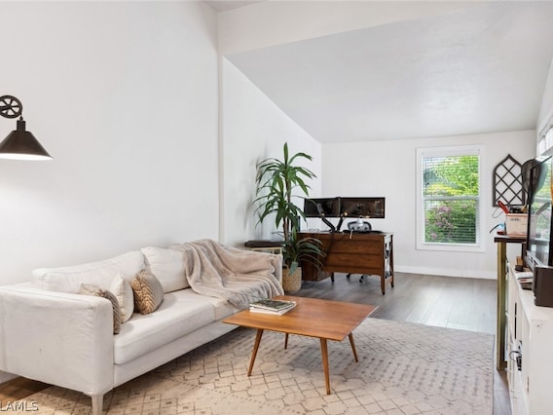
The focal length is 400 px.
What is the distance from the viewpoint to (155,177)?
12.2 feet

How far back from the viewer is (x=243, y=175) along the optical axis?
16.2 ft

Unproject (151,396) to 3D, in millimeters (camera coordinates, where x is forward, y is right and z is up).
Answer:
(2335, -721, -1091)

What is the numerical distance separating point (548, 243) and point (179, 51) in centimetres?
363

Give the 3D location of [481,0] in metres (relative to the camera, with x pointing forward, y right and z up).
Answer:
(3.32, 1.69, 1.71)

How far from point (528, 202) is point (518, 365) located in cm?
102

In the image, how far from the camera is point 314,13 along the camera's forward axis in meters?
4.06

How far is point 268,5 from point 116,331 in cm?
365

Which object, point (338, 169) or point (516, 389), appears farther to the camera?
point (338, 169)

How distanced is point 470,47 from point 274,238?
3.22 metres

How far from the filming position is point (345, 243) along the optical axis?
203 inches

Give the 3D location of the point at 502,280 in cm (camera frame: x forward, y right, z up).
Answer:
(264, 149, -48)

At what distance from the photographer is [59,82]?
9.51ft

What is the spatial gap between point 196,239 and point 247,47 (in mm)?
2181

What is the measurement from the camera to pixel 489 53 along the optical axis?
12.6 ft

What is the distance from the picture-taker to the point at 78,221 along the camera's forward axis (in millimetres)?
3009

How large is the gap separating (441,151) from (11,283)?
580 centimetres

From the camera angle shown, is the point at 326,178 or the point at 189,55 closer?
the point at 189,55

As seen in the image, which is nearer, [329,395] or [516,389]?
[516,389]

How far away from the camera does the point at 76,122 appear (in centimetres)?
301

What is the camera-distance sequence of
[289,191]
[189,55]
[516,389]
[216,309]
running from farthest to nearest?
[289,191] → [189,55] → [216,309] → [516,389]

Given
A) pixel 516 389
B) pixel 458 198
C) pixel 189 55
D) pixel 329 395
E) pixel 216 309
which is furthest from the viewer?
pixel 458 198

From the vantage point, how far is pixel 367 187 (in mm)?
6829
